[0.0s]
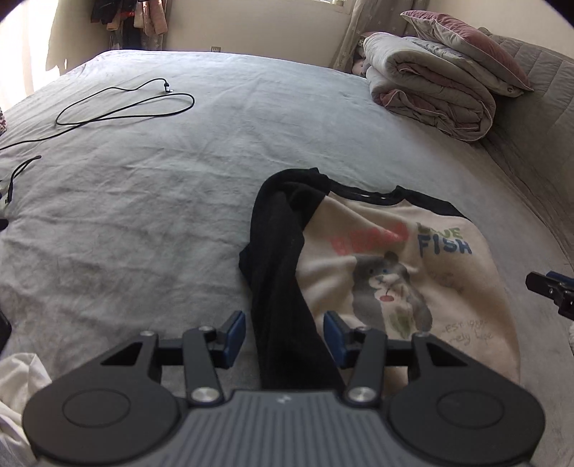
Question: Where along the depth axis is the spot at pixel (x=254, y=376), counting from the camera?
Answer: 0.197m

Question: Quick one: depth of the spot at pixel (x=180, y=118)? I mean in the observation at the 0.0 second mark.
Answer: 0.466m

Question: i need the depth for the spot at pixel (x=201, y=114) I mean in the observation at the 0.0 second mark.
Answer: 0.487m

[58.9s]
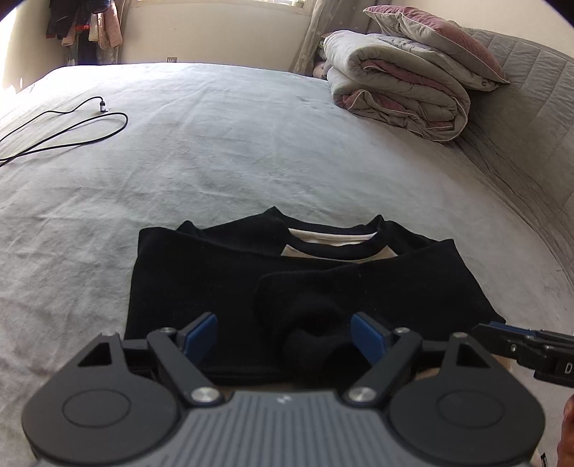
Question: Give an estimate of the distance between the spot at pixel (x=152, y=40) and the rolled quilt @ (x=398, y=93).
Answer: 2.028m

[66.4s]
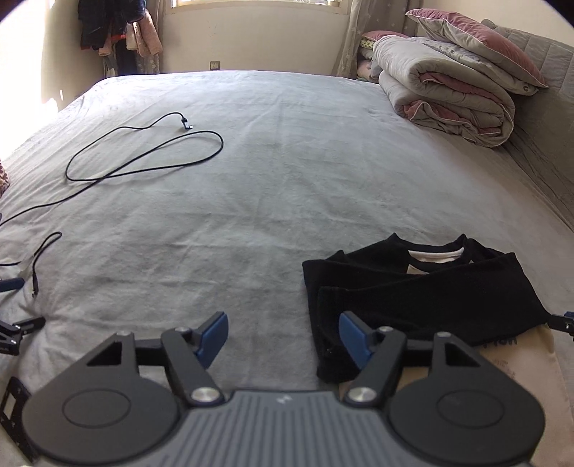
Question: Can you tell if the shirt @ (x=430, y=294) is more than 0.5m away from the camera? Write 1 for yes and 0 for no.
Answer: 0

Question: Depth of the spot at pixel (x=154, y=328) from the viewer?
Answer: 0.253m

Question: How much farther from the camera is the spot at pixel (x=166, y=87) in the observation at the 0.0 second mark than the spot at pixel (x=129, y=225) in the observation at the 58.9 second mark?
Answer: 0.318m

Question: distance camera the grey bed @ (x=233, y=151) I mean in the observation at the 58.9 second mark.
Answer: 0.399m

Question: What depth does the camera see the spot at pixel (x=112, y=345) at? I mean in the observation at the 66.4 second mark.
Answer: 0.082m

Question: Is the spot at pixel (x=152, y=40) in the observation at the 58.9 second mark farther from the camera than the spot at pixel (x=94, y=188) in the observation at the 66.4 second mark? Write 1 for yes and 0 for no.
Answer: 1

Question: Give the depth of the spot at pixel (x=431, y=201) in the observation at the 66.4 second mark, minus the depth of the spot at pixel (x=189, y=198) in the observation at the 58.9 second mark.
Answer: 0.144m

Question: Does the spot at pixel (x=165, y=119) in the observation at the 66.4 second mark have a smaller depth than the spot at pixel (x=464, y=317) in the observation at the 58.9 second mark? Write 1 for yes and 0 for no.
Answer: 0

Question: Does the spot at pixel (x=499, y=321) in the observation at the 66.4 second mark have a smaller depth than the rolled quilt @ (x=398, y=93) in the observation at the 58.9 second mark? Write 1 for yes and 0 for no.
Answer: 1

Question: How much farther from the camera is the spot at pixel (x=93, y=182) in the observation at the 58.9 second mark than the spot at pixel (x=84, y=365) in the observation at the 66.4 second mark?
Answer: 0.224m

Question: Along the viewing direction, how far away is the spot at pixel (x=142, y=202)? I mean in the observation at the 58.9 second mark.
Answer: 0.280m

